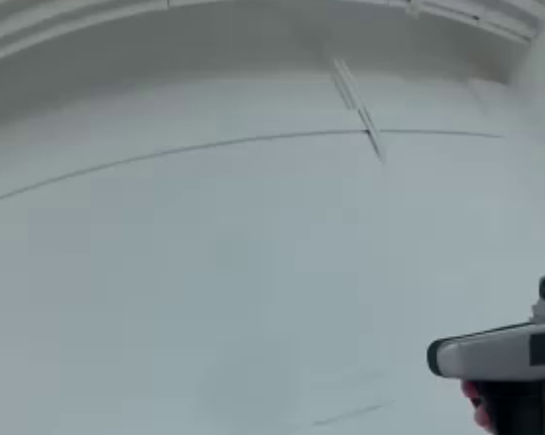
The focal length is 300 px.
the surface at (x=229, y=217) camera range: 99.2cm
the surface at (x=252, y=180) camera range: 106.5cm
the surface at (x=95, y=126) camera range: 113.0cm
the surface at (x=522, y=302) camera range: 98.1cm
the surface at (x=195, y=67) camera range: 132.0cm
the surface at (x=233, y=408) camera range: 72.2cm
